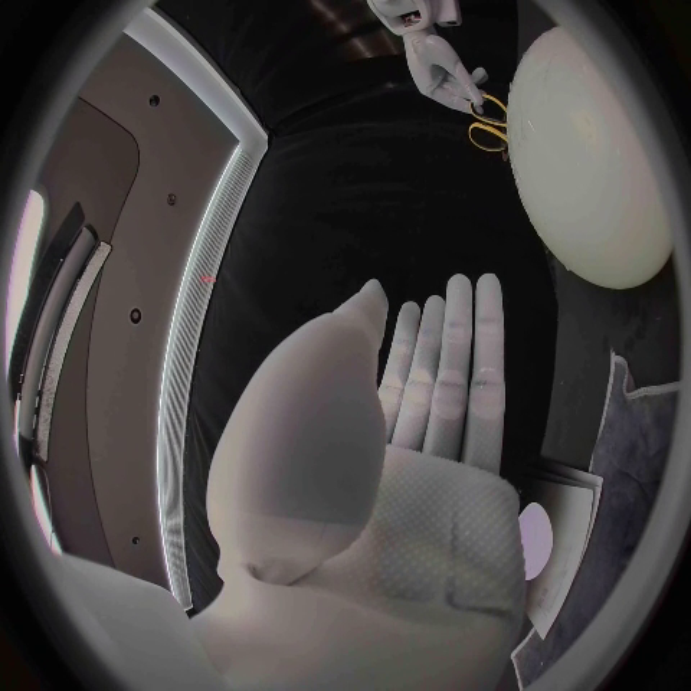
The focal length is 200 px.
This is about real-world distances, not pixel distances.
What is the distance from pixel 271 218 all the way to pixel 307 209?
0.826 ft

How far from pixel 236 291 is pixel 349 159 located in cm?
80.6

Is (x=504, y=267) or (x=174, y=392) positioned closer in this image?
(x=504, y=267)

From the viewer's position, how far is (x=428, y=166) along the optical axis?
63.0 centimetres

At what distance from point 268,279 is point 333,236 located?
35.6 centimetres

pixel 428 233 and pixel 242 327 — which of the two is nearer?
pixel 428 233

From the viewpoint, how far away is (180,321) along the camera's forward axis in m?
0.981

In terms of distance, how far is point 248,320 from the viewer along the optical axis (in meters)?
0.892

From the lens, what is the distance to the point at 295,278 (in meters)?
0.805

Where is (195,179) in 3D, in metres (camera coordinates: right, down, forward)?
(-0.913, -0.784, 0.804)

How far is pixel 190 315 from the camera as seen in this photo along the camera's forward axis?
1027 millimetres

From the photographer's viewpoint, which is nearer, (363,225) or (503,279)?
(503,279)

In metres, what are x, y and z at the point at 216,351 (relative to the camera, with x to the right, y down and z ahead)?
(-0.747, 0.042, 0.971)

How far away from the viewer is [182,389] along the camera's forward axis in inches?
40.95

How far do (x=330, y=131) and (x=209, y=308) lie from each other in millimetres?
1137

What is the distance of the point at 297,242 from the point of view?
2.740 ft

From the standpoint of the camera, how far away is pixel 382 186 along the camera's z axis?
701 millimetres
